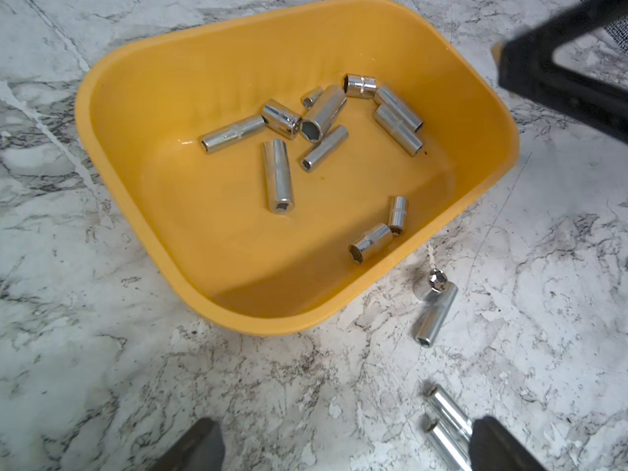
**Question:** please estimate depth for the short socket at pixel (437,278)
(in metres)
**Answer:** 0.214 metres

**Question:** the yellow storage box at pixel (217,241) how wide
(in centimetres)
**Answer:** 15.7 centimetres

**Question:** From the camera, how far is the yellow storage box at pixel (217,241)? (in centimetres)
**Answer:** 19.6 centimetres

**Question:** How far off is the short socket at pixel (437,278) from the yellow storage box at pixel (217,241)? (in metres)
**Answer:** 0.138 metres

